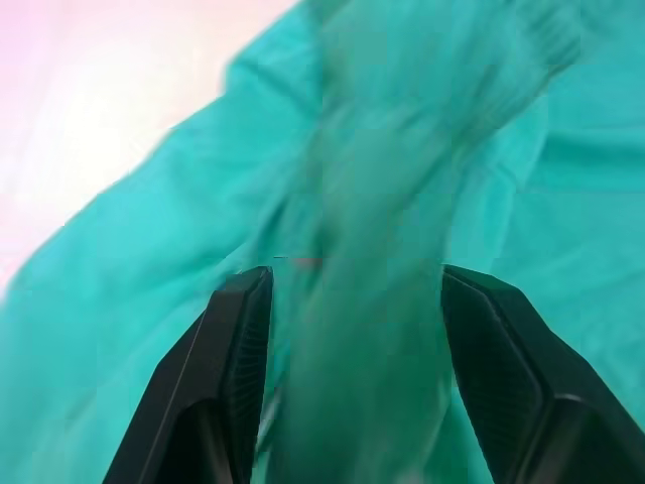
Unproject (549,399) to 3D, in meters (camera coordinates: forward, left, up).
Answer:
(0.060, -0.035, -0.024)

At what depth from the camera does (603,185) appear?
5.92 inches

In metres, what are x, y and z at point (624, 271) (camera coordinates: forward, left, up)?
(0.144, -0.111, -0.010)

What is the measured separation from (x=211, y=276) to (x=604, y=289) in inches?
5.65

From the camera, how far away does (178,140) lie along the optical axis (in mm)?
175

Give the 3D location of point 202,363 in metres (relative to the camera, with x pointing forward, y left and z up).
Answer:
(0.066, 0.020, -0.020)

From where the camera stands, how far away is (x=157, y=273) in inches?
5.80

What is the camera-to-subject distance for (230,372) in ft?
0.212

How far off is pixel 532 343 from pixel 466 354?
2.1 centimetres

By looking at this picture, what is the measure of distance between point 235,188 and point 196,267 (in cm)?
3.5

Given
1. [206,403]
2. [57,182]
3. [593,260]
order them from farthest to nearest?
1. [57,182]
2. [593,260]
3. [206,403]

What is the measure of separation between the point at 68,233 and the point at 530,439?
0.176 meters

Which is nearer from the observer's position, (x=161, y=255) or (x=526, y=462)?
(x=526, y=462)

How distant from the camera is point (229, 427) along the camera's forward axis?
6.4 centimetres

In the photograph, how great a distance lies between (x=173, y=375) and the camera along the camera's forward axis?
0.065 m

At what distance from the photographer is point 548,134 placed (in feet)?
0.481

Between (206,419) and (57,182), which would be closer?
(206,419)

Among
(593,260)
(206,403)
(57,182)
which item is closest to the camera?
(206,403)

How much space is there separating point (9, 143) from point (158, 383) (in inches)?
8.81

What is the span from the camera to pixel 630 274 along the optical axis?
144 mm

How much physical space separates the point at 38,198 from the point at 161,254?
0.333 feet

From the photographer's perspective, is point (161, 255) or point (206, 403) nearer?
point (206, 403)

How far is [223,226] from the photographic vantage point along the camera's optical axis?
14.9cm
